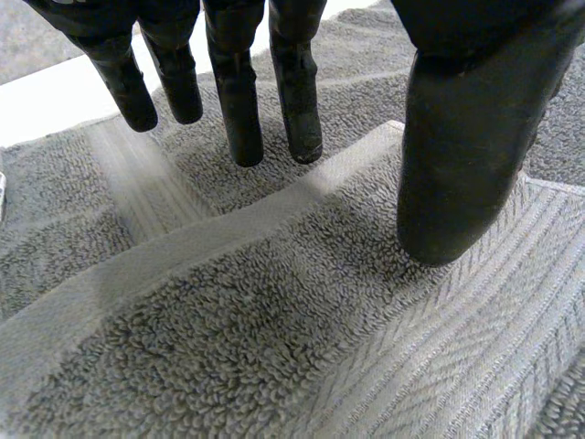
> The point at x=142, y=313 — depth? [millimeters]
116 millimeters.
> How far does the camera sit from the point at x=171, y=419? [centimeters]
9.3 centimeters.
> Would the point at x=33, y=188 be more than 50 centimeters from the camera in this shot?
No.
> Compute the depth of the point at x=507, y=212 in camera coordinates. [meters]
0.125 meters.
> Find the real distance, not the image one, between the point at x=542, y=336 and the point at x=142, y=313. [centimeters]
11.6 centimeters.
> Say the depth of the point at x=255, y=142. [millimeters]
163 millimeters.
